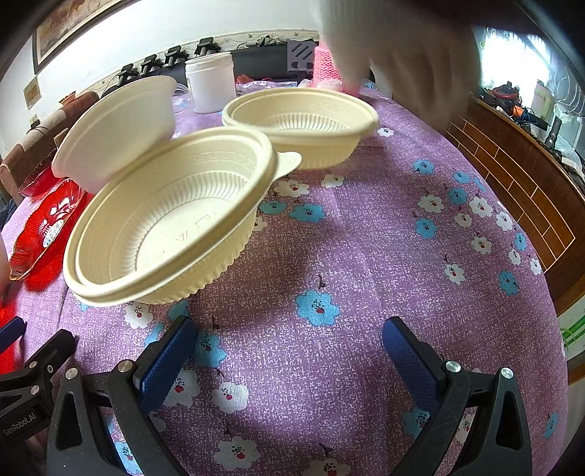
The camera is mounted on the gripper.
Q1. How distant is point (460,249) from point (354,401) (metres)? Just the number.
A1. 0.135

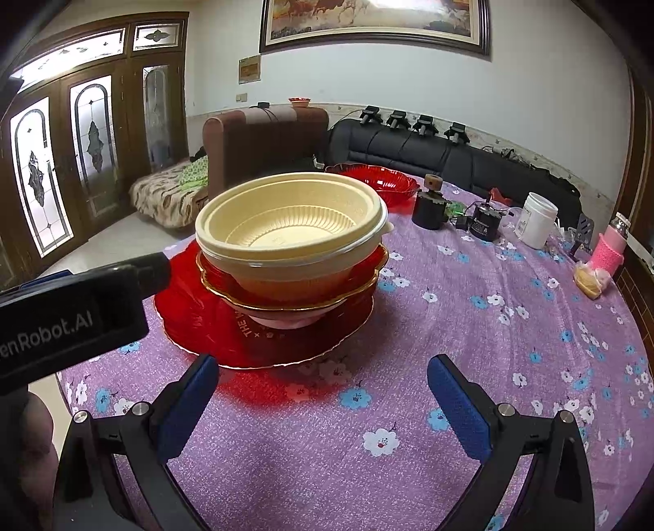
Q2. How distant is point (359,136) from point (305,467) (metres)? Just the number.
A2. 1.670

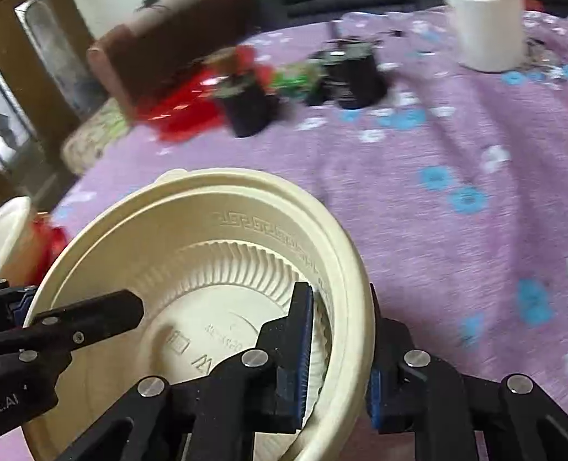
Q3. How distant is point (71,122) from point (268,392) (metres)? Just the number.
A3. 3.371

